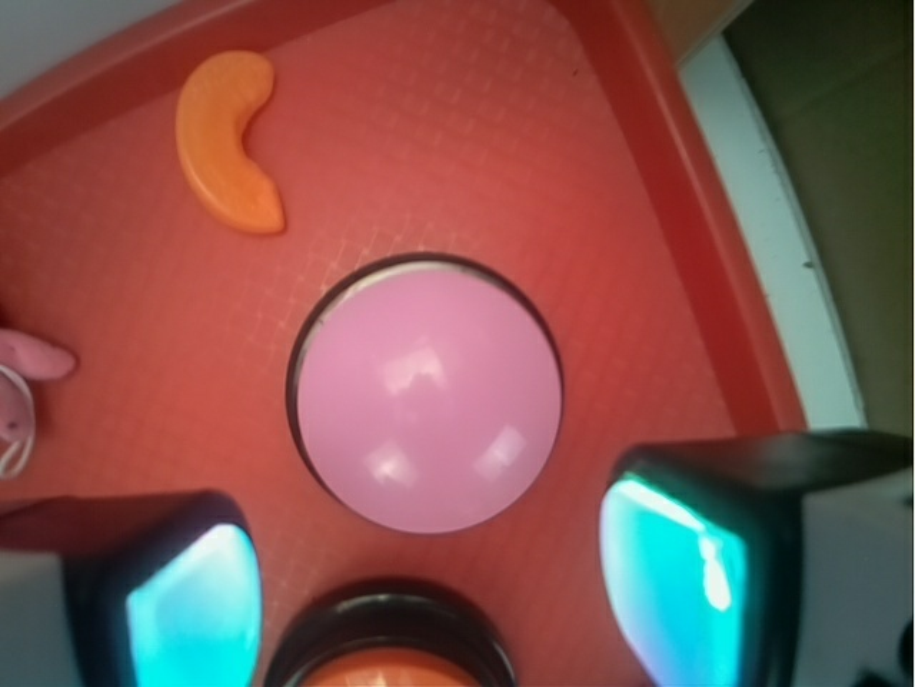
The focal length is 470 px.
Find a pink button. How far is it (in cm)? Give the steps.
Pixel: (426, 397)
Edge pixels: (332, 303), (522, 493)
Span in pixels = √((522 - 332)² + (493 - 303)²) = 269 px
Real span ≈ 7.2 cm
Distance = focal length · real span / span in pixels = 470 · 7.2 / 269 = 12.6 cm
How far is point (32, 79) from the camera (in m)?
0.14
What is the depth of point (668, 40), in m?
0.14
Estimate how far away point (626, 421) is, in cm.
16.2
